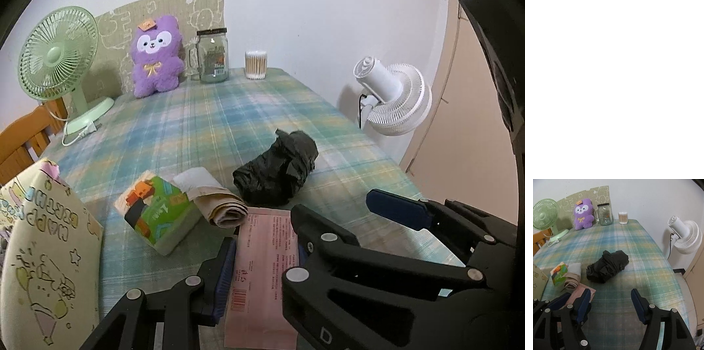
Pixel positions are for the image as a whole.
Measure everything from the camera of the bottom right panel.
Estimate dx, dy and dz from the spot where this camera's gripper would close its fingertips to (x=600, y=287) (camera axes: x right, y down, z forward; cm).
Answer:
(-2.5, 0.4, 3.5)

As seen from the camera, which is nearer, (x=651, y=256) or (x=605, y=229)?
(x=651, y=256)

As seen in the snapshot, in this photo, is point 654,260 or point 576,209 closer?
point 654,260

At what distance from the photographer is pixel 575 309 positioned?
6.2cm

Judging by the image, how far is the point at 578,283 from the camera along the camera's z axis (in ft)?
0.44

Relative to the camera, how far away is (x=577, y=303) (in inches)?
2.81

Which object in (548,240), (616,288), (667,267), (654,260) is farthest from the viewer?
(548,240)

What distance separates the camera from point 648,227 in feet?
1.87

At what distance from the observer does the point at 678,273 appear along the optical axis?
40.33 inches

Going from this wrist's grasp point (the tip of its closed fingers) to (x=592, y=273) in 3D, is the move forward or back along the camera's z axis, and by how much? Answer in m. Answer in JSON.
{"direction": "forward", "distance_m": 0.032}

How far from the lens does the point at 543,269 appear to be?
0.22m

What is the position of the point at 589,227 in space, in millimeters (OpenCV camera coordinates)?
(-173, -231, 448)

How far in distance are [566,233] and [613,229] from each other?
35.6cm

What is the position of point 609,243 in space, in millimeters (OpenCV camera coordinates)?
(-32, -73, 280)

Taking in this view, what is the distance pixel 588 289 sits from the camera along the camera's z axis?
0.10m

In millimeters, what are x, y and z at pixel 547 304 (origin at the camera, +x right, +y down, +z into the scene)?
(-102, 58, 72)

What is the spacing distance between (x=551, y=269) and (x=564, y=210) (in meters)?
0.51

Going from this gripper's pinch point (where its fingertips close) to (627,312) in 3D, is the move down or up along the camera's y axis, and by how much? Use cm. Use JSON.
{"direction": "down", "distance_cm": 3.9}

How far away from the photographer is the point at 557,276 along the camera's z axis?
0.15m

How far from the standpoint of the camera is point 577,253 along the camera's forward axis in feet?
0.85

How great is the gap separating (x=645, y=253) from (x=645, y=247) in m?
0.04

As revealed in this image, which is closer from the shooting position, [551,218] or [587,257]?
[587,257]

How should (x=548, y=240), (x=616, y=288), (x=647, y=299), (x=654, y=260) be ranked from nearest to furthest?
(x=647, y=299) < (x=616, y=288) < (x=654, y=260) < (x=548, y=240)

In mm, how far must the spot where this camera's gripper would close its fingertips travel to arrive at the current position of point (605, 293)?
32

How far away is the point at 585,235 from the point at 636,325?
1.344ft

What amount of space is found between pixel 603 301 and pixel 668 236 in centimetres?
76.5

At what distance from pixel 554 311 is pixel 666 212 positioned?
0.77 metres
